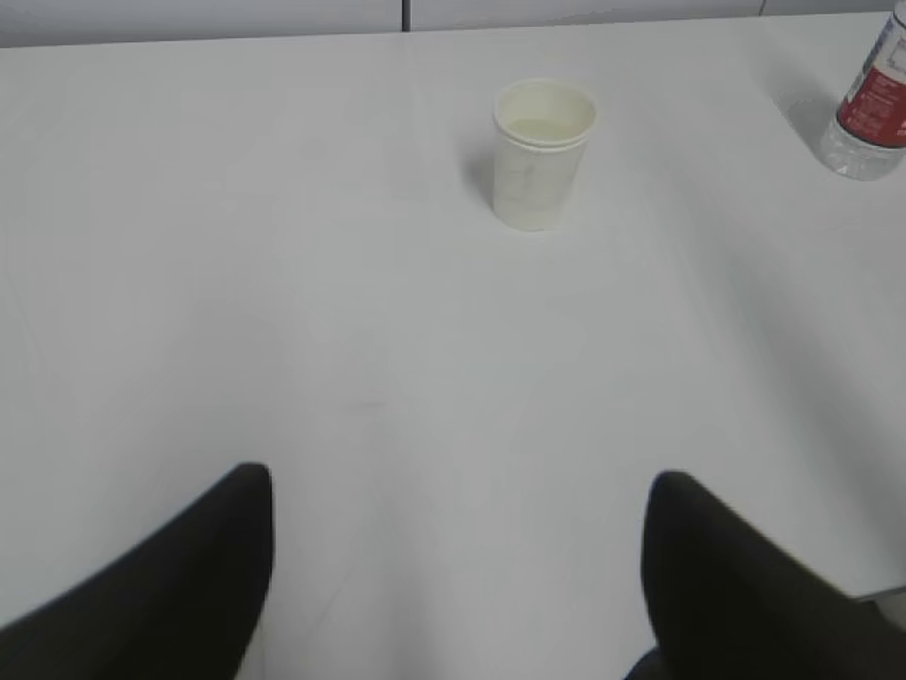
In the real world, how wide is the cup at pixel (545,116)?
Edge to edge, the cup at pixel (545,116) spans 0.055 metres.
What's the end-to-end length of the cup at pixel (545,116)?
Judging from the image, the cup at pixel (545,116) is about 0.101 metres long.
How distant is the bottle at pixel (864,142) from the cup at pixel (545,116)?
A straight line from the cup at pixel (545,116) to the bottle at pixel (864,142) would be 0.256 metres long.
